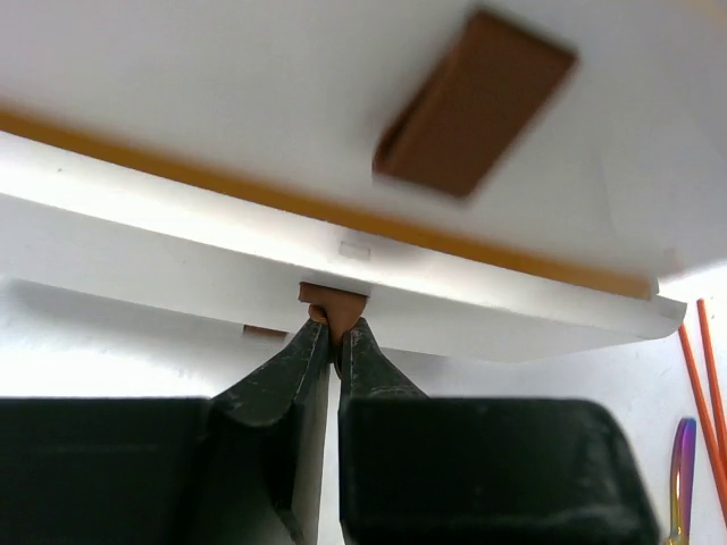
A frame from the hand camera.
more remote of the spot at (478, 443) and the spot at (369, 184) = the spot at (369, 184)
the spot at (685, 201) depth from viewpoint = 10.9 cm
the spot at (606, 190) depth = 10.5 cm
